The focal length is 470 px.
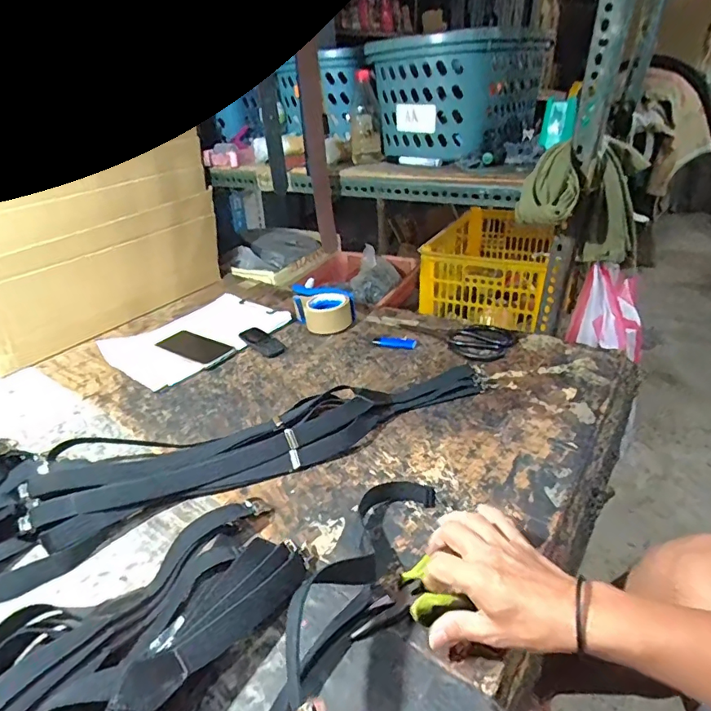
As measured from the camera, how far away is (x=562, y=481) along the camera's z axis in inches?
21.81

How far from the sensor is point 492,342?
2.731 feet

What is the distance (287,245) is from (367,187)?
567 millimetres

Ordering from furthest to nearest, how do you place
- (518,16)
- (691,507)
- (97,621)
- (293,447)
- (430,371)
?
1. (691,507)
2. (518,16)
3. (430,371)
4. (293,447)
5. (97,621)

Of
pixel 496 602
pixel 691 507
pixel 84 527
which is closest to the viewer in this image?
pixel 496 602

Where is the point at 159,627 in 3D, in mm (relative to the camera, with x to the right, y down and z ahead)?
(-180, 250, 434)

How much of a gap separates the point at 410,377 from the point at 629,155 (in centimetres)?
45.9

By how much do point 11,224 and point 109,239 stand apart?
167 millimetres

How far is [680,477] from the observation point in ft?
4.89

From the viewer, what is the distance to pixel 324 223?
93.1 centimetres

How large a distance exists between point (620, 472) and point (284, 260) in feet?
4.15

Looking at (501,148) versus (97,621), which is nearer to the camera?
(97,621)

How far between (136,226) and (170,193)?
0.332 ft

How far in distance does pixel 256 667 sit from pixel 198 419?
40.9 cm

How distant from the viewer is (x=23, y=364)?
90.8 cm

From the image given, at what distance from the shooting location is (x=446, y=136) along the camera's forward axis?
0.86m

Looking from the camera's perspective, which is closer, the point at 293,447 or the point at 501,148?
the point at 293,447

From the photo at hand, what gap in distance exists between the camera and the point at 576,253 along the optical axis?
770 mm

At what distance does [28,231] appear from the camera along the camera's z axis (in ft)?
2.75

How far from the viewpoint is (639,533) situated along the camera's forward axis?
4.501 feet

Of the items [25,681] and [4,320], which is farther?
[4,320]

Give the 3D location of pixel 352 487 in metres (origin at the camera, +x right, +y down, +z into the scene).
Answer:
(-0.004, 0.165, 0.591)

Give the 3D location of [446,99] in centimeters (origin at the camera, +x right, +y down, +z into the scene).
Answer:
(15.9, -44.8, 82.7)
